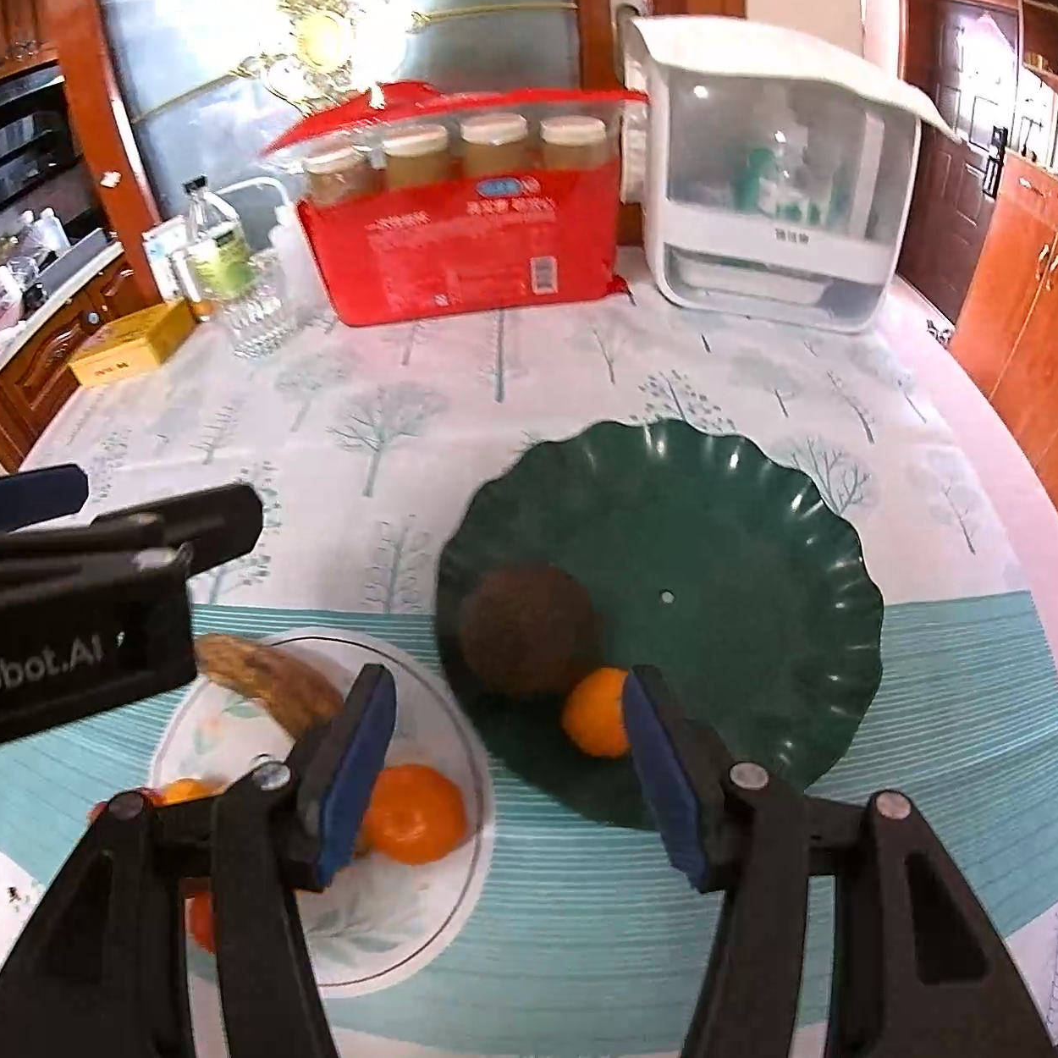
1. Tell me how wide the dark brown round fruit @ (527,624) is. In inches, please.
2.4 inches
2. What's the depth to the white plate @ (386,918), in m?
0.187 metres
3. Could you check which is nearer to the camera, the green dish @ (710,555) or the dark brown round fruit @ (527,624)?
the dark brown round fruit
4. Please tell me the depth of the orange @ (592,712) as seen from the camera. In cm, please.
20.7 centimetres
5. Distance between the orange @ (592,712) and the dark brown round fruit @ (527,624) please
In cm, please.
4.7 centimetres
